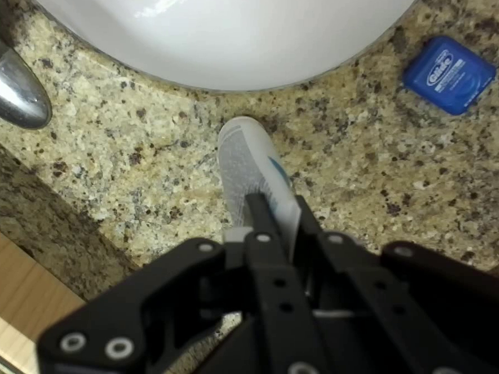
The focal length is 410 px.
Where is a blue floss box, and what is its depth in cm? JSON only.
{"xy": [449, 75], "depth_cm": 28.4}
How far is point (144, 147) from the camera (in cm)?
34.4
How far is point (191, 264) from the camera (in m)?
0.110
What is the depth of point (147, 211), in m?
0.367
